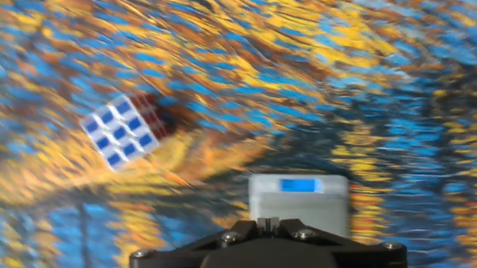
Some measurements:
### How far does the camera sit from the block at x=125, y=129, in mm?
380 mm.

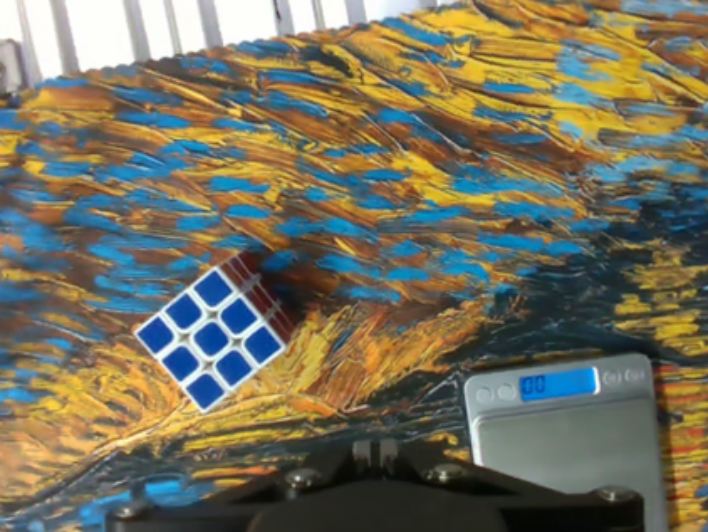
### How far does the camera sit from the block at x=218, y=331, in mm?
376 mm.

